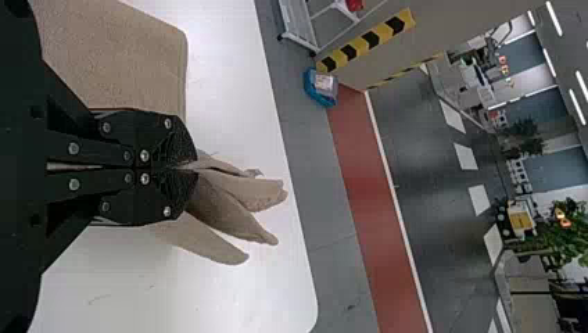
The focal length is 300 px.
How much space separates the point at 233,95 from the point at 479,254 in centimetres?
582.7

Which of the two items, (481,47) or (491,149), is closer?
(481,47)

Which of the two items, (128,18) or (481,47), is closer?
(128,18)

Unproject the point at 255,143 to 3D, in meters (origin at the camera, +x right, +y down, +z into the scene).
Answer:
(-0.073, -0.037, 0.514)

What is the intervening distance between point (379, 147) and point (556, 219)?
7273 mm

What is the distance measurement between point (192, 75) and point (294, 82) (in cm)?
178.6

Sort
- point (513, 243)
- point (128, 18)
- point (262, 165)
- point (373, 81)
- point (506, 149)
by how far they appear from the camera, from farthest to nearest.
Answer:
point (506, 149) → point (513, 243) → point (373, 81) → point (262, 165) → point (128, 18)

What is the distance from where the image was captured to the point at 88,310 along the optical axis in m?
0.28

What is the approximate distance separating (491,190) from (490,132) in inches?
196.54

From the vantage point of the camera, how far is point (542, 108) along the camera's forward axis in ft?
37.65

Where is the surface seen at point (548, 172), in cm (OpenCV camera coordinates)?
(971.5, 29.3, 1159.2)

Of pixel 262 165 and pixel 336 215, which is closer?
pixel 262 165

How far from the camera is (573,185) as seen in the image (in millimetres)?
11155

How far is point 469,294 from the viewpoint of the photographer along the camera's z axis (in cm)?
400.7

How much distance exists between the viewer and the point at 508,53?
11521 mm

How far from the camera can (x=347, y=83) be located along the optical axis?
110.12 inches

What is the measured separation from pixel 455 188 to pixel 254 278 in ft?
17.84

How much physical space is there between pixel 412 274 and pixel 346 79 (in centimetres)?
189.5

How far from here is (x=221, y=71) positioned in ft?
1.65

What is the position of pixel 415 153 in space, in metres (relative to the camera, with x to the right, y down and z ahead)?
(1.526, -0.155, 3.927)

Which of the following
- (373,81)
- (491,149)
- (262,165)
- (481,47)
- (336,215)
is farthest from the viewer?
(491,149)

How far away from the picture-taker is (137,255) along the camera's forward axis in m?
0.33

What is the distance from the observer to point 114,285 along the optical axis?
0.996 ft
